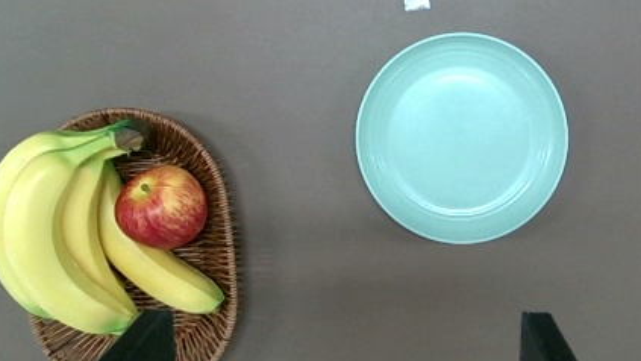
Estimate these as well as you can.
<question>how much left or right till im lined up with the pale mint-green plate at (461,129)
Measure in centimeters. Leave out the unit. Count right as positive.</question>
<answer>+8.1</answer>
<question>How far forward must the end effector still travel before its fingertips draw even with the pale mint-green plate, in centimeters? Leave out the unit.</question>
<answer>40.3</answer>
